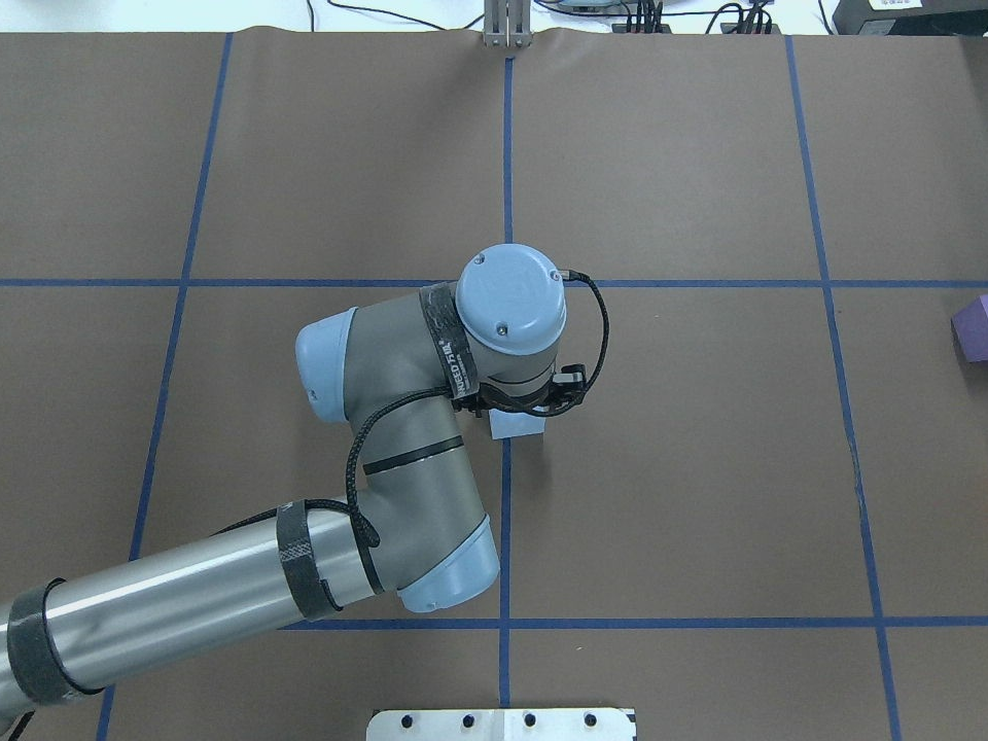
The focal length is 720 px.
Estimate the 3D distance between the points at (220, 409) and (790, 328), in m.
0.688
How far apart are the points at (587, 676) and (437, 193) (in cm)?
60.9
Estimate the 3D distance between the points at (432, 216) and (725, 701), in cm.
65.7
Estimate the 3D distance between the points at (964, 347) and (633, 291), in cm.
40.0
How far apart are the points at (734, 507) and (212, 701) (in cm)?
58.3
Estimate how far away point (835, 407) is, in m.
0.849
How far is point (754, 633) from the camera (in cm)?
75.9
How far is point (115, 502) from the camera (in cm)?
79.4
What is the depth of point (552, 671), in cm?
74.0
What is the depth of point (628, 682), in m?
0.738
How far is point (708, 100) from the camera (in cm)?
100.2
